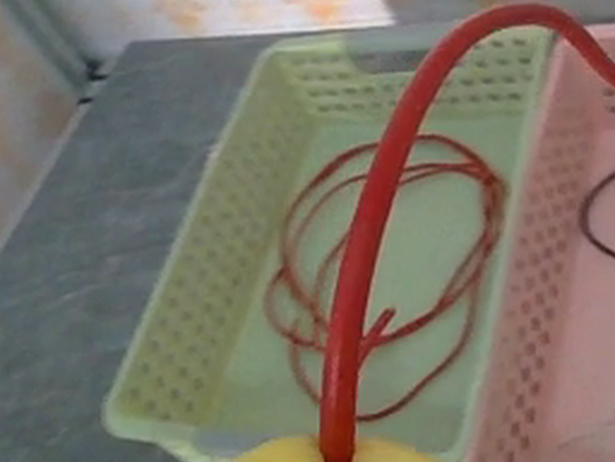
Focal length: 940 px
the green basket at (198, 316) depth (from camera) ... 23.2 in
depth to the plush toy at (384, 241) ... Plush toy not visible
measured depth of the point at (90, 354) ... 26.6 in
